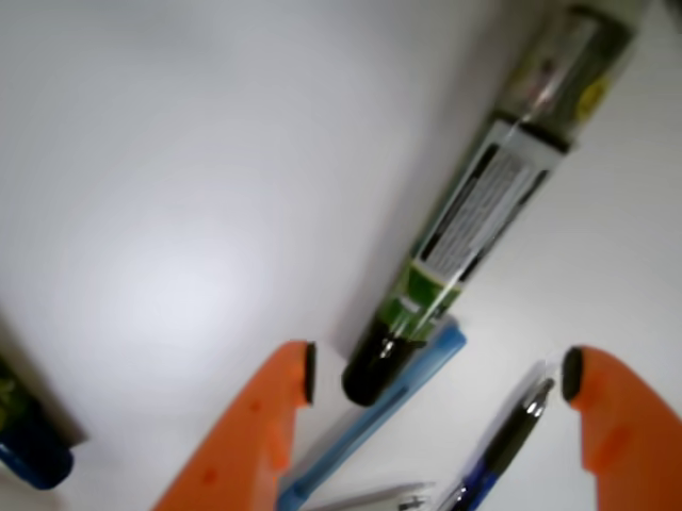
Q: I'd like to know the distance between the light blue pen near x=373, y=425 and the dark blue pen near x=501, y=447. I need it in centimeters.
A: Roughly 6.0 centimetres.
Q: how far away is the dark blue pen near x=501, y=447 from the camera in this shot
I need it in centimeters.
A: It's about 16.4 centimetres away.
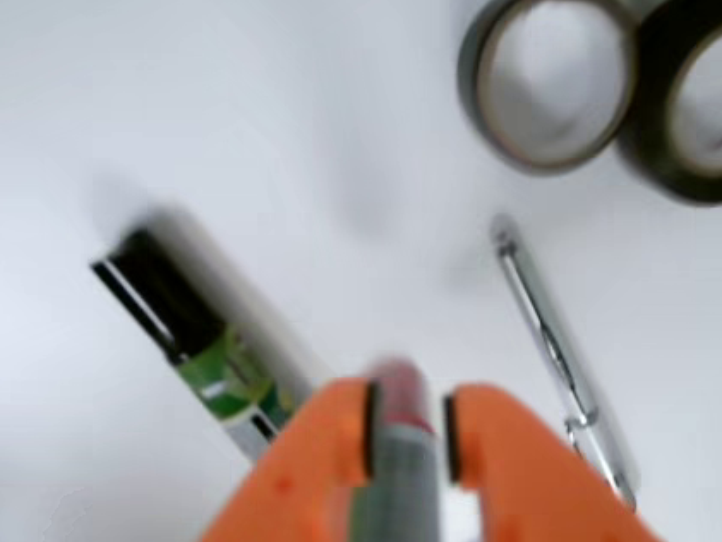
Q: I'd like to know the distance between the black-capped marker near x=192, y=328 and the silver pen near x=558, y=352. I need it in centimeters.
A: Roughly 12.4 centimetres.
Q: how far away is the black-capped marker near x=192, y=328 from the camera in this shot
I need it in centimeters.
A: It's about 17.0 centimetres away.
